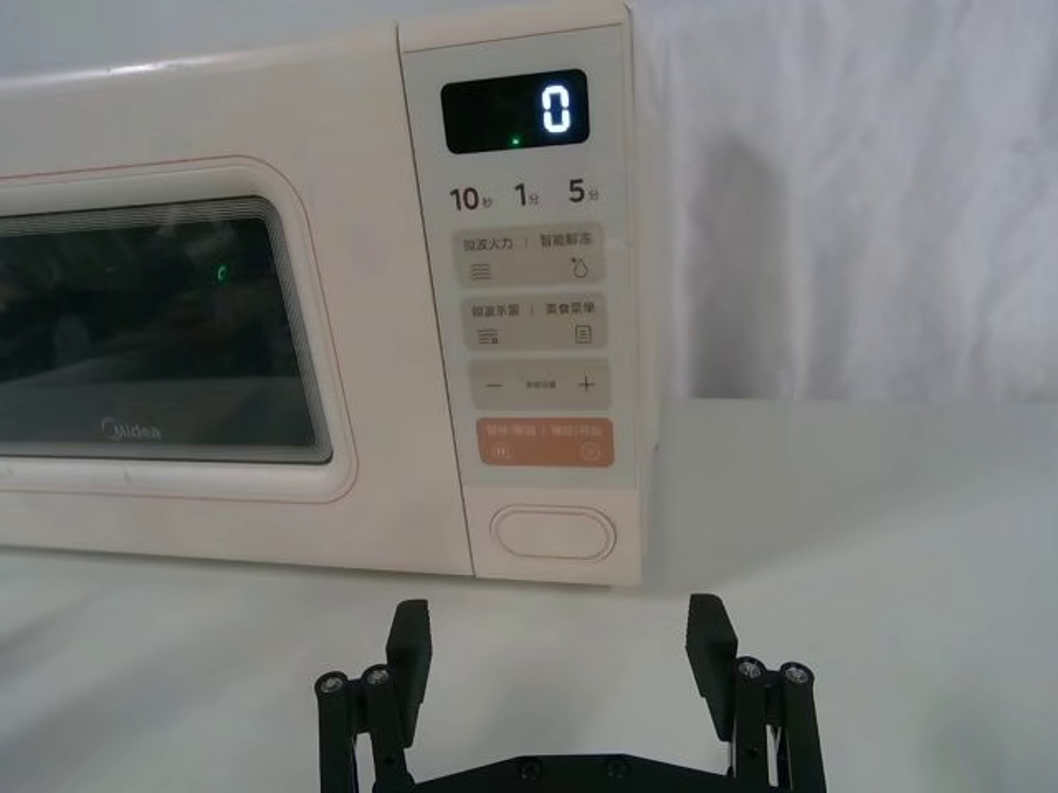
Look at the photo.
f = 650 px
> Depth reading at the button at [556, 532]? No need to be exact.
29 centimetres
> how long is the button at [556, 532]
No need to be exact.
6 centimetres
